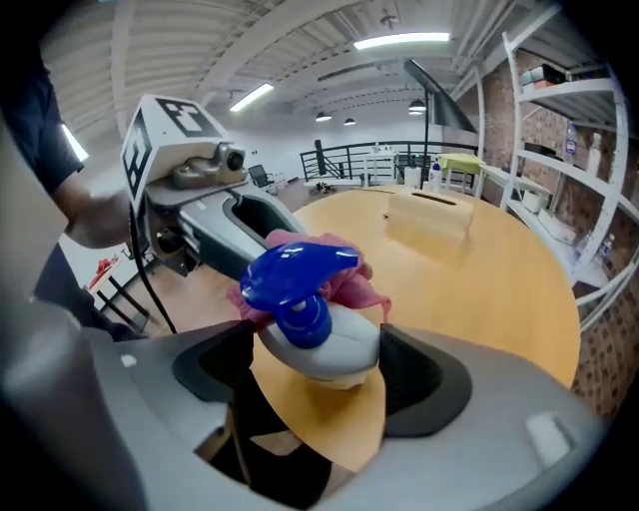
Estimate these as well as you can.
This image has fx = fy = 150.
Give me the depth of pixel (358, 196). Round it. Pixel (358, 196) appears at a camera distance of 68 cm.
Looking at this photo, what's the depth of pixel (218, 148)? Round it. By my estimate, pixel (218, 148) is 10 cm from the camera.
Does the camera see pixel (375, 183) from a shorter distance than pixel (426, 258)? Reply YES or NO. NO
What's the distance to pixel (381, 152) from the camera position? Round it. In camera coordinates, pixel (381, 152) has a depth of 222 cm.
Tell me the distance from the viewpoint to pixel (251, 152). Round it. The distance from the camera to pixel (251, 152) comes out to 354 cm.
